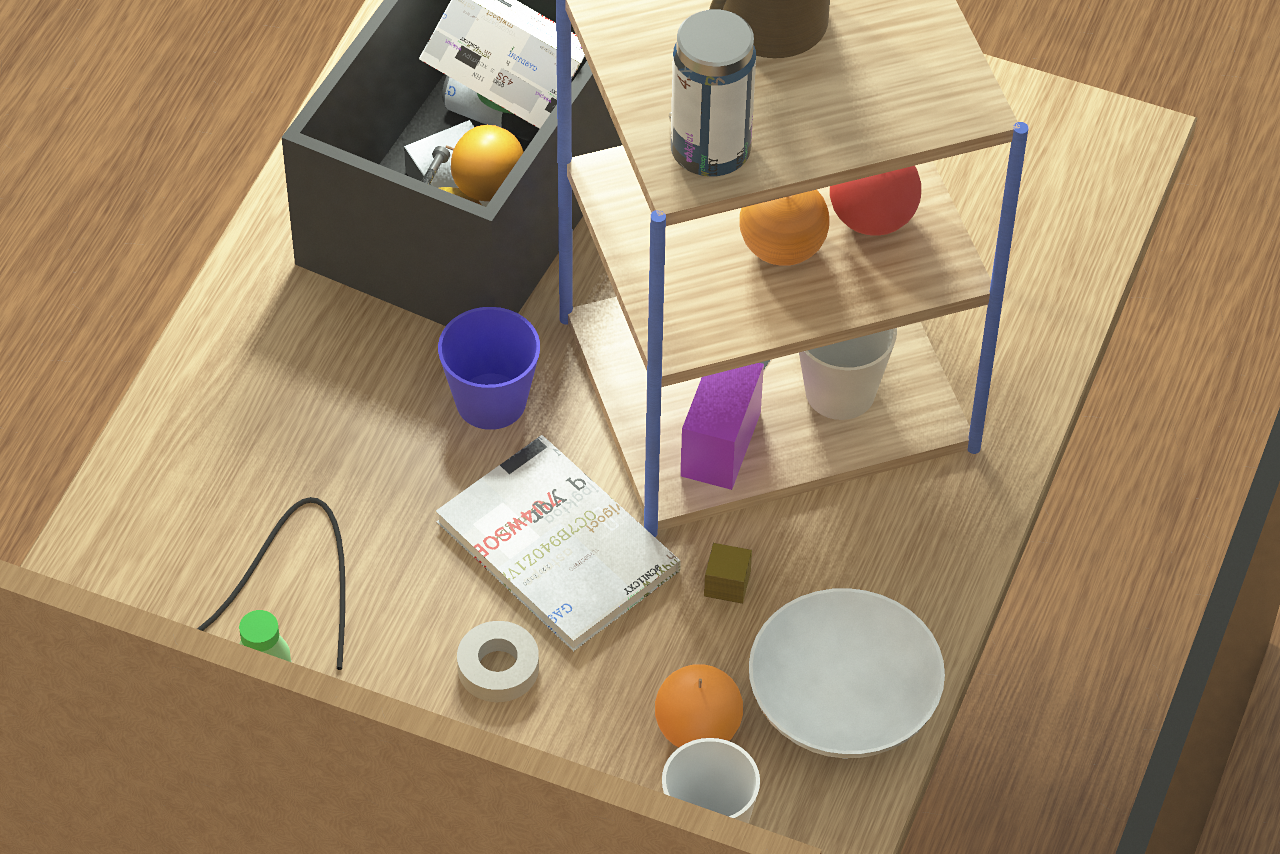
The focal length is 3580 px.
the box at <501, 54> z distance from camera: 3.05 m
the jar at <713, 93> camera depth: 2.59 m
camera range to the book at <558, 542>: 2.95 m
